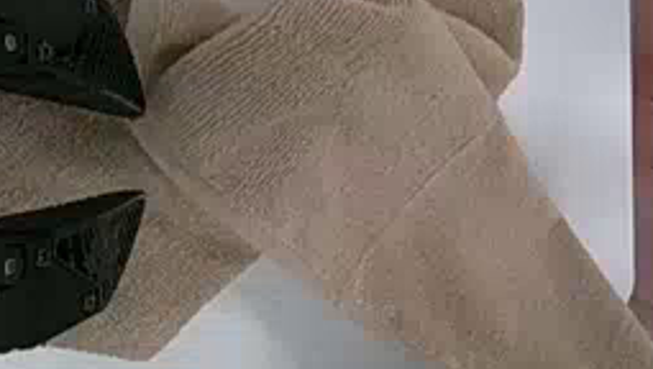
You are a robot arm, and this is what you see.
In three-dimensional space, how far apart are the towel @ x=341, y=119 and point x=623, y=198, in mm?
About 504 millimetres.
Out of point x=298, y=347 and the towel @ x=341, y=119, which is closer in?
The towel @ x=341, y=119.
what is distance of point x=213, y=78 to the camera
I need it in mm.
About 203 millimetres.
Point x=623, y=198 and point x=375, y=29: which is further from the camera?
Point x=623, y=198.
